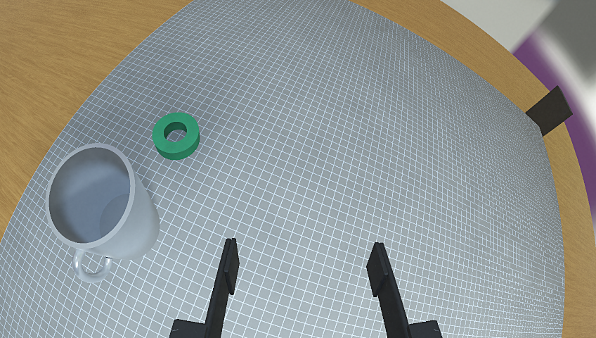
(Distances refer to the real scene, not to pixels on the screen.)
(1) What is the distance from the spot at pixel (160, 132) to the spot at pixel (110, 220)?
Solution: 0.130 m.
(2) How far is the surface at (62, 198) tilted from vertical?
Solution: 2 deg.
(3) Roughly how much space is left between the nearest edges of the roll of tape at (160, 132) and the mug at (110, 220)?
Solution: 0.056 m.
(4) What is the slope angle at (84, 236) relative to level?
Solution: 87 deg.
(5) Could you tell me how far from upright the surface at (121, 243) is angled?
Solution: 2 deg.
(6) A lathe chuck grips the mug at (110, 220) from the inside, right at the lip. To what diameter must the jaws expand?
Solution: 0.087 m.
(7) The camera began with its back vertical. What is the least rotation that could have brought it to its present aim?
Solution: 60 deg.
